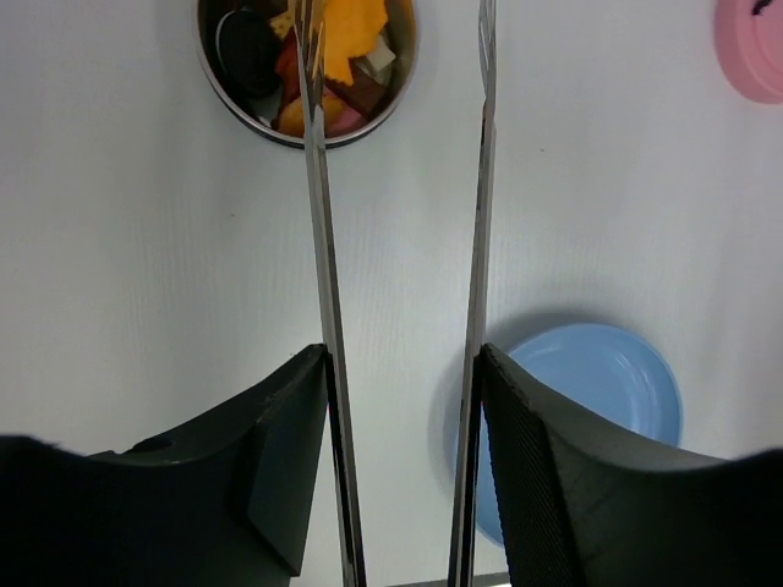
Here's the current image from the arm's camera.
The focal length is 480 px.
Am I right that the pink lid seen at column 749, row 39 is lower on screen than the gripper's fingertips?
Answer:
no
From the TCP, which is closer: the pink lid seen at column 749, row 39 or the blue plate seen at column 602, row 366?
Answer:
the blue plate
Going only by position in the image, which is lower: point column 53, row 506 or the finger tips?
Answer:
point column 53, row 506
